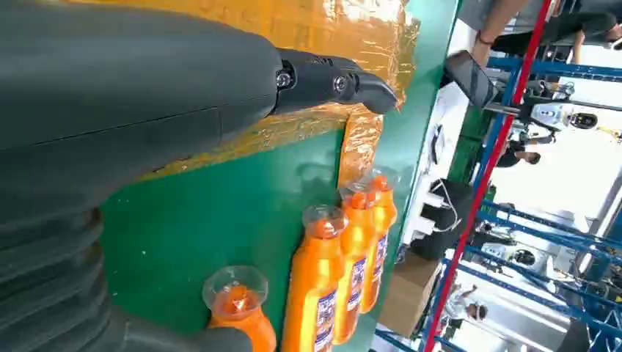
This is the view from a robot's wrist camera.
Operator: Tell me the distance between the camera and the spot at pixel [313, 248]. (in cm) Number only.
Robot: 42.9
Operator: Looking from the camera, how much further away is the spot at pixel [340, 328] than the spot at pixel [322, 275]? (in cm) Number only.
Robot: 11.9
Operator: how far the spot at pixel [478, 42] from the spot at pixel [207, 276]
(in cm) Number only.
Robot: 106.7
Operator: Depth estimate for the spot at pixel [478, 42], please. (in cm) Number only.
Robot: 99.6
